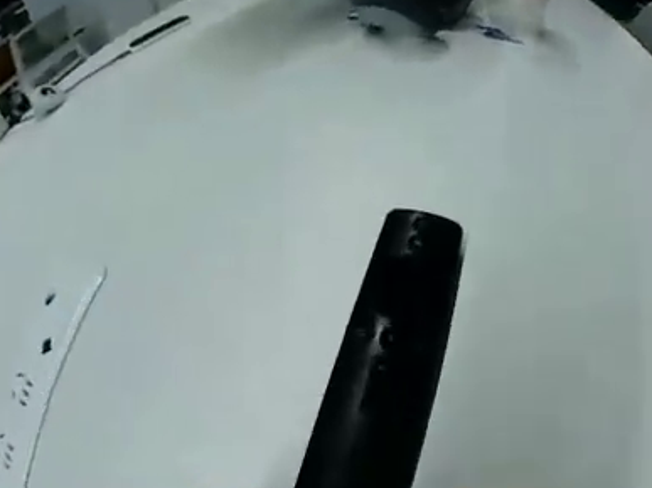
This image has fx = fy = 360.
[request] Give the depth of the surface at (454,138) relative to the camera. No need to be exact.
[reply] Approximately 22 cm.
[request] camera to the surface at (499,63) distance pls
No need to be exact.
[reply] Around 31 cm.
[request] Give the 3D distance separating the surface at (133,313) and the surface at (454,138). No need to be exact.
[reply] The distance is about 22 cm.
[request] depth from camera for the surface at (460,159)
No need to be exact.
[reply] That's 21 cm.
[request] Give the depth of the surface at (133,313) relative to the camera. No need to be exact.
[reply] That's 17 cm.
